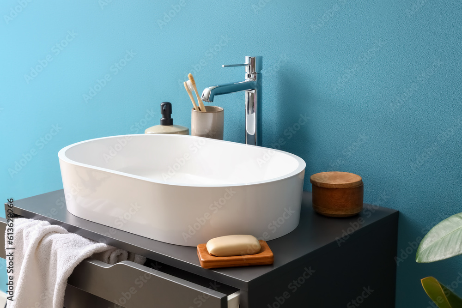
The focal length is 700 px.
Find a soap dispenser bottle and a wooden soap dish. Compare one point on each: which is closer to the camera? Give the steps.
Soap dispenser bottle: at (167, 123), depth: about 161.3 cm
Wooden soap dish: at (235, 260), depth: about 110.9 cm
Depths: 110.9 < 161.3
Closer to the camera: wooden soap dish
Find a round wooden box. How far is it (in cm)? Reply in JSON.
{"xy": [337, 193], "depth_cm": 128.6}
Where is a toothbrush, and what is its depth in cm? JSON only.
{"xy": [197, 93], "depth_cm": 148.6}
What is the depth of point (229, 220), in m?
1.174
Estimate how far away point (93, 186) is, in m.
1.288
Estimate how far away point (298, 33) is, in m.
1.447
